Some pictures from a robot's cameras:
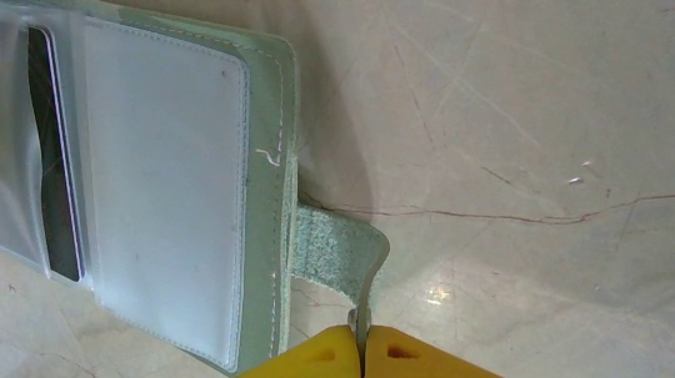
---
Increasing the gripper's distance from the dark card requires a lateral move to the right.
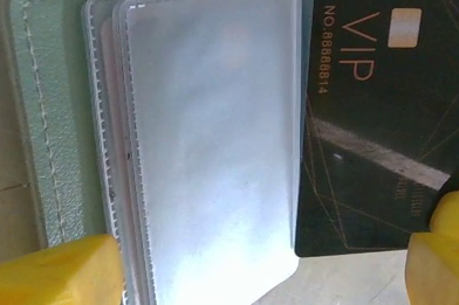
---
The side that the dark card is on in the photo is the right.
